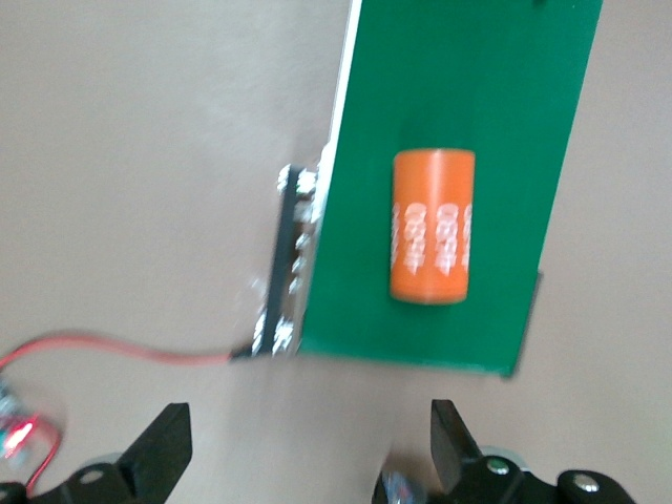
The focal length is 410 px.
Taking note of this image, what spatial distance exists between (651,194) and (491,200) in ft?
0.633

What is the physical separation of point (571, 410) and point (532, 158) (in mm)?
246

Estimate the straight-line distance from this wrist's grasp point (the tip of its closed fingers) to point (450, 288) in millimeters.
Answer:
113

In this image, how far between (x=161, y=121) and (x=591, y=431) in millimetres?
451

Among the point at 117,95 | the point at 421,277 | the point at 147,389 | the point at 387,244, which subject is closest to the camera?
the point at 421,277

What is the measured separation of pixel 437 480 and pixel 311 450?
0.386 feet

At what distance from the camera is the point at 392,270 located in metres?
0.253

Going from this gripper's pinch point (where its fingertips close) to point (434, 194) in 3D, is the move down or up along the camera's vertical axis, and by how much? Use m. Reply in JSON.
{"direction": "up", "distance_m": 0.097}

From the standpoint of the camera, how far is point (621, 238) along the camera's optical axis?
348 millimetres

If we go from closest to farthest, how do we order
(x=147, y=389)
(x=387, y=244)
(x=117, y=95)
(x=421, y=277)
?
(x=421, y=277), (x=387, y=244), (x=117, y=95), (x=147, y=389)

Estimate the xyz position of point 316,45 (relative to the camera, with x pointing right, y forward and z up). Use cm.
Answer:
(-1.7, 29.9, 15.6)

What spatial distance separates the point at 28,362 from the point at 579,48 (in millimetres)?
439

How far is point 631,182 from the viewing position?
1.123 ft

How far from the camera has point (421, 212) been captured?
0.759ft

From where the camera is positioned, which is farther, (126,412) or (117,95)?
(126,412)

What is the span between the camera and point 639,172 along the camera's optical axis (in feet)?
1.122

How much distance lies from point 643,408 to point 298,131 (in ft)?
1.300

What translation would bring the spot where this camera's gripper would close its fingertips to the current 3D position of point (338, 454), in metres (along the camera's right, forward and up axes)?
(0.010, 0.181, -0.106)

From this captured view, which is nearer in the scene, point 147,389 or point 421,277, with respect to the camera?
point 421,277

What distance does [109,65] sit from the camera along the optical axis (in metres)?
0.284

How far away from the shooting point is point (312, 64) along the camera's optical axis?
11.82 inches

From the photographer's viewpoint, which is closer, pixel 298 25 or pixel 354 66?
pixel 354 66

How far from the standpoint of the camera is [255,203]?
1.014 feet

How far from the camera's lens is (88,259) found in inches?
11.81

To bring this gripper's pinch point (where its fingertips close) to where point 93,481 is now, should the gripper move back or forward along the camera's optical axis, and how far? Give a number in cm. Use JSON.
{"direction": "back", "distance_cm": 6.4}

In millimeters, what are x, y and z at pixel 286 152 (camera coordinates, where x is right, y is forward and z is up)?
(-40, 307, 78)

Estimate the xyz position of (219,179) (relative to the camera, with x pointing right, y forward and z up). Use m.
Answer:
(-0.089, 0.304, 0.058)
